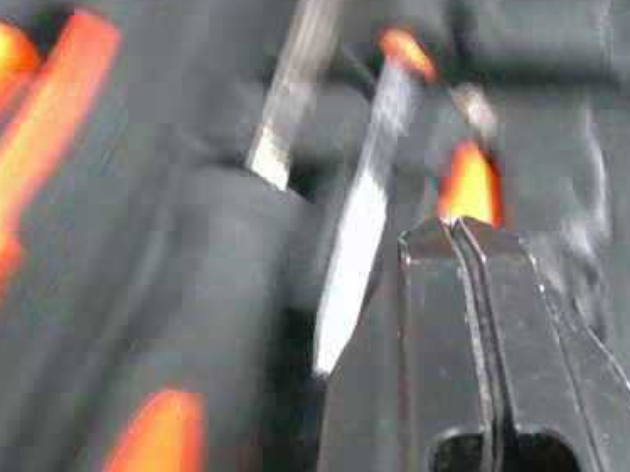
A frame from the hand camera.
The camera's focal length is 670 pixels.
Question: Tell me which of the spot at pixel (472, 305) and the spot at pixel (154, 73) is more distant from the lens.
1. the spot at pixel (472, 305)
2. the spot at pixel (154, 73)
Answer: 2

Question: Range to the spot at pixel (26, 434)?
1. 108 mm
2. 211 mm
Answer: 1

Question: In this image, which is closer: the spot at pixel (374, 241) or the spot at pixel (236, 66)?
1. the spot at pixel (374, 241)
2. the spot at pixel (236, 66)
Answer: 1

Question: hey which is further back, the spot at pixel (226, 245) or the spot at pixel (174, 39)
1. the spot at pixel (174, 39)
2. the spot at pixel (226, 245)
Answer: 1

